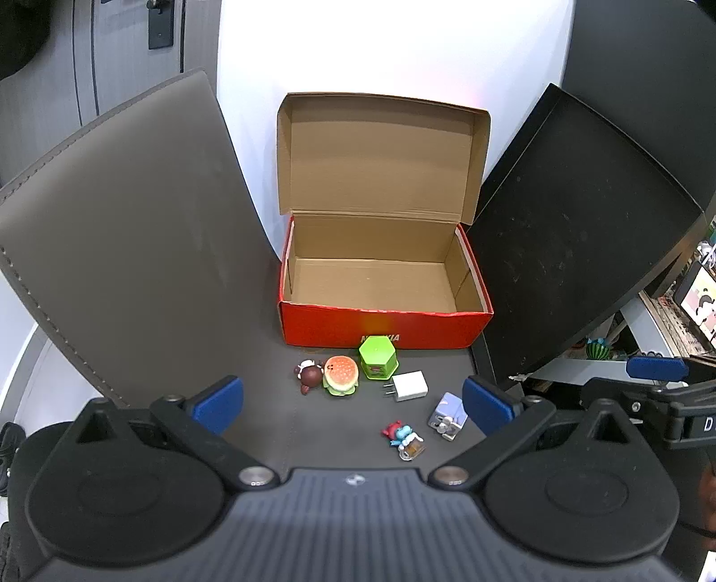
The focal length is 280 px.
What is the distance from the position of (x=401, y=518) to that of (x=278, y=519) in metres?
0.03

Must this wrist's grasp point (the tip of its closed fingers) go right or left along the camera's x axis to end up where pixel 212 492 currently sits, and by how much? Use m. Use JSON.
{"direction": "left", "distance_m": 0.031}

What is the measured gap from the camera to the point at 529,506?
1.47 inches

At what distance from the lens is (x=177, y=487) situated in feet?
0.14

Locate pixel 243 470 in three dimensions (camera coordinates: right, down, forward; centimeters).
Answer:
(-2.7, 4.3, 5.6)

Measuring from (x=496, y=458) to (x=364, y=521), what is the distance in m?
0.04

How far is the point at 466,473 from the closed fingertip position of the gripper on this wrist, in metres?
0.08

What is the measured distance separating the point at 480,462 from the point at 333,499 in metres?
0.04

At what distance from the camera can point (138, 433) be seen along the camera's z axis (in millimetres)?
64

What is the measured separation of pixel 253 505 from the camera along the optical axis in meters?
0.04

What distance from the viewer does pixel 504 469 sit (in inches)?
2.01

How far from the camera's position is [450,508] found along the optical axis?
4.4 cm

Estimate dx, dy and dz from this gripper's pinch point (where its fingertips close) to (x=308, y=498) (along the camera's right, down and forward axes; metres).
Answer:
(-0.010, 0.009, -0.082)

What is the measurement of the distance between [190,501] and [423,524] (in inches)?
1.91

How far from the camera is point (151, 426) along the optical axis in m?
0.07

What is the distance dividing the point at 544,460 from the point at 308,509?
6.0 cm

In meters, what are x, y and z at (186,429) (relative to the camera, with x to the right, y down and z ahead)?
(-0.051, 0.040, 0.066)

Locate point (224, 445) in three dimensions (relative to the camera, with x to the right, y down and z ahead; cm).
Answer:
(-3.6, 4.1, 6.3)

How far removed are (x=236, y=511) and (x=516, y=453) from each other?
71mm

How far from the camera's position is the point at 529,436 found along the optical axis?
6.1 cm

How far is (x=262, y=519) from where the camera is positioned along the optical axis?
0.133 ft
